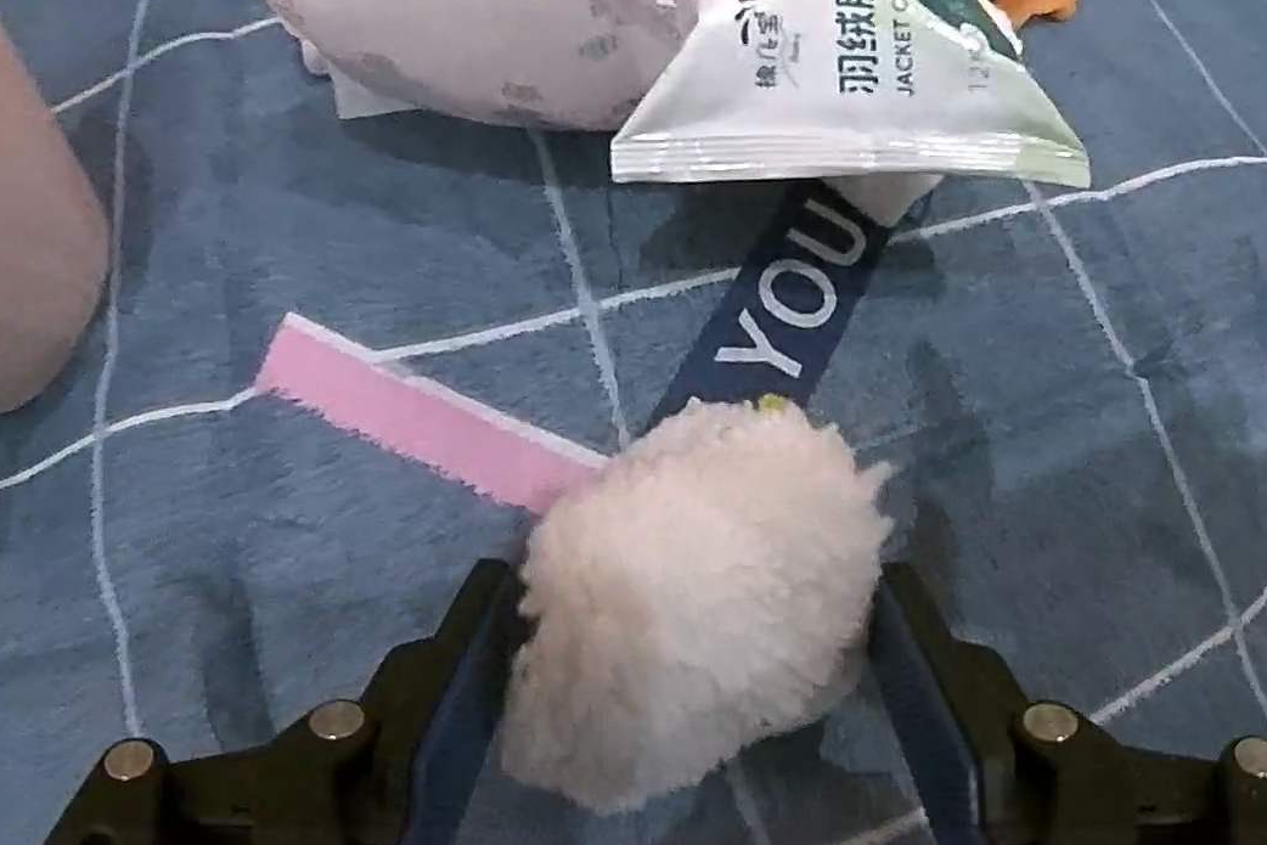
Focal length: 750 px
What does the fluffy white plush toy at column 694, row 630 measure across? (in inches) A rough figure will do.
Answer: 2 in
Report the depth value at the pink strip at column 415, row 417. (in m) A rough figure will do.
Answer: 0.15 m
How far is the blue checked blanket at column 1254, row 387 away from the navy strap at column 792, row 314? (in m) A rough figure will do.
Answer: 0.14 m
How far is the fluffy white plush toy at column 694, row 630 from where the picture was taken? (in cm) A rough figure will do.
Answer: 10 cm
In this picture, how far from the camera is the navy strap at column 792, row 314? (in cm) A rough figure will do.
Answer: 17 cm
